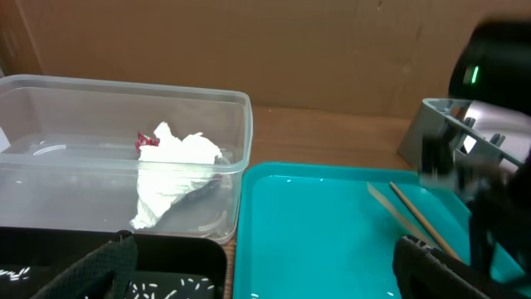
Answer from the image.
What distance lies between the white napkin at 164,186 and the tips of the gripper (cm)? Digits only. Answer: 22.6
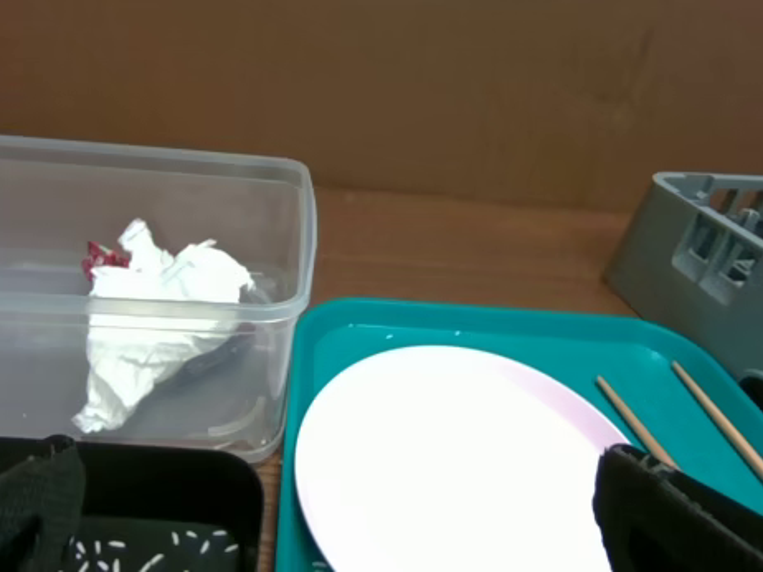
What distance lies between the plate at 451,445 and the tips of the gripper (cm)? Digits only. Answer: 22.6
